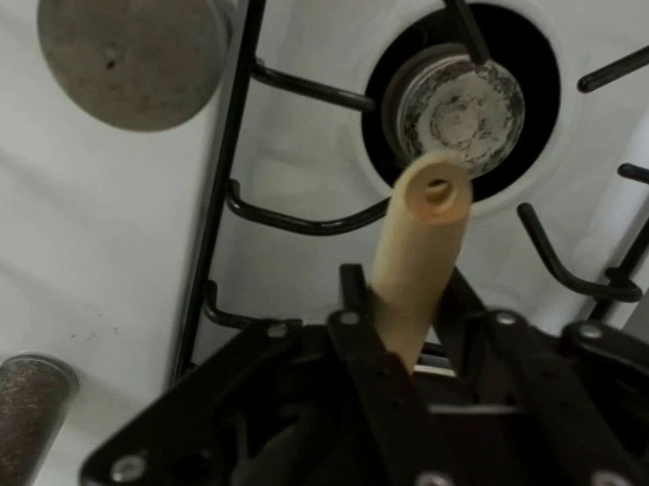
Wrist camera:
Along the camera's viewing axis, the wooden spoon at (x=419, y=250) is 5.6 inches out.
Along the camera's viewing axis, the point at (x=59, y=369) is 10.4 inches out.
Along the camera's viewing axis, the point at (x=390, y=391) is 3.6 inches out.
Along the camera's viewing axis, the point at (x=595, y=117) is 10.1 inches out.
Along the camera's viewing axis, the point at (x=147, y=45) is 4.7 inches out.
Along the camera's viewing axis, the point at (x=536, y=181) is 10.6 inches out.
